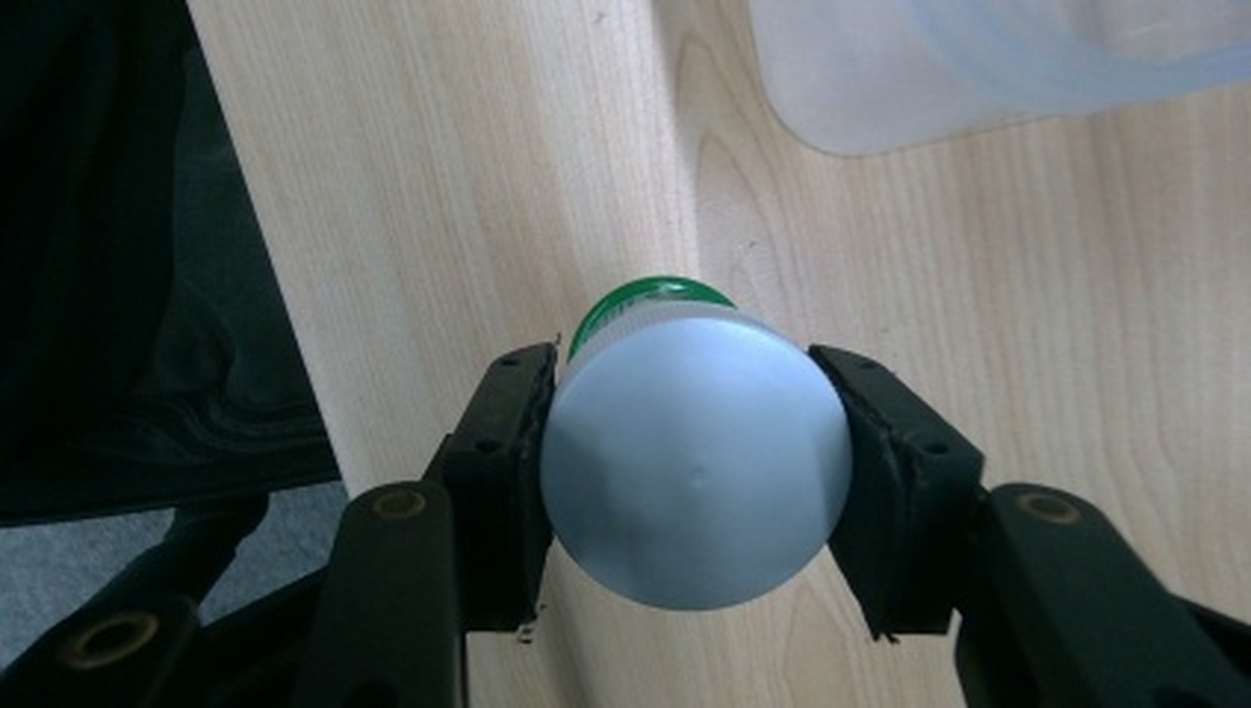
depth reading for the grey-capped container at [694, 455] - 0.08 metres
gripper opening for the grey-capped container at [694, 455] - 0.04 metres
